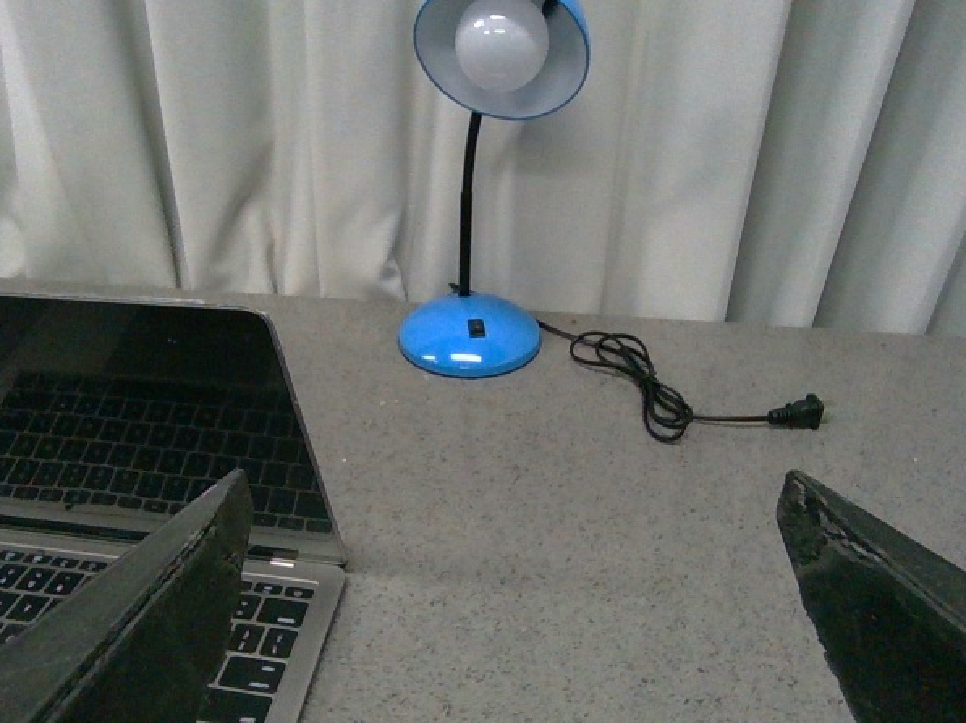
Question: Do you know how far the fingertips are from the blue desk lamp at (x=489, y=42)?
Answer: 0.363 meters

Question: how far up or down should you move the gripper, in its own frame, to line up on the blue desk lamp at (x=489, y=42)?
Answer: 0.032 meters up

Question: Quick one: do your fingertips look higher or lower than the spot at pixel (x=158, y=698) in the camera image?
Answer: higher

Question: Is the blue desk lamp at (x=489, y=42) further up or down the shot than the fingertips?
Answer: up

